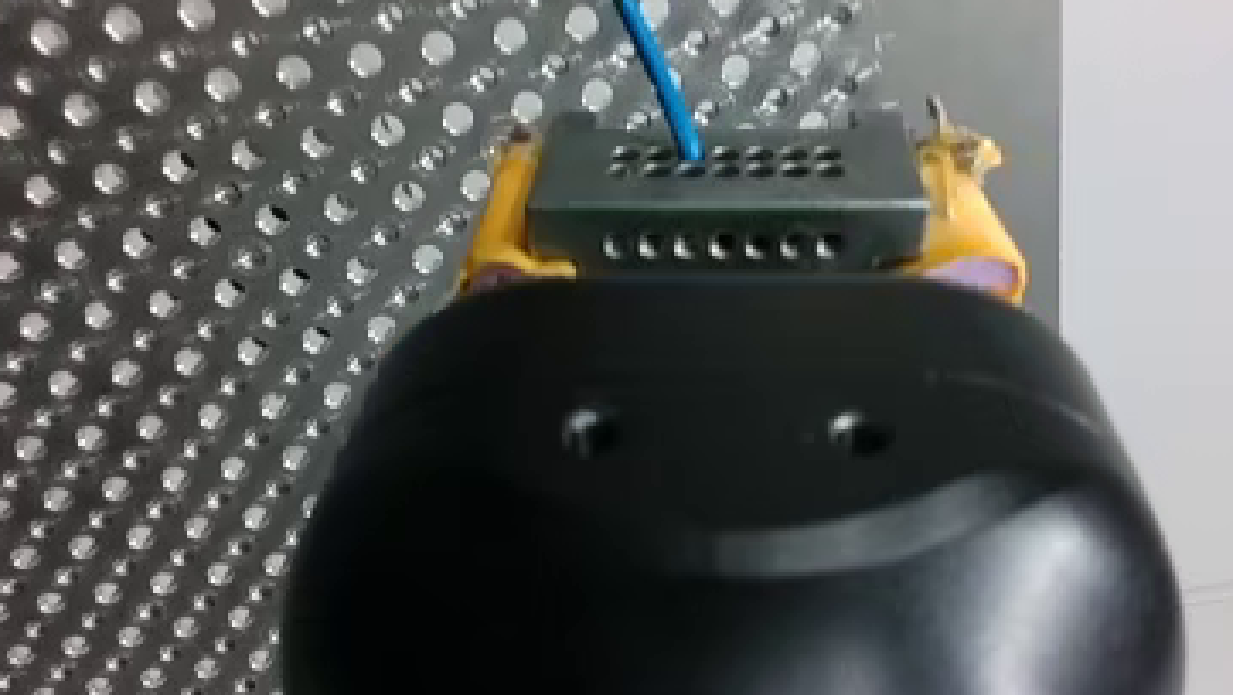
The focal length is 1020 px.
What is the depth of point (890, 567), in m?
0.069
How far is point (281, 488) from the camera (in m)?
0.344
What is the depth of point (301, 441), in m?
0.334
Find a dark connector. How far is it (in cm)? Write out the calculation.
Location: (730, 206)
Opposite edges: (529, 194), (924, 194)
Size in the image = 924 - 529 = 395 px
Actual size ≈ 4.7 cm
Depth = focal length * actual size / size in the image = 1020 * 4.7 / 395 = 12.1 cm
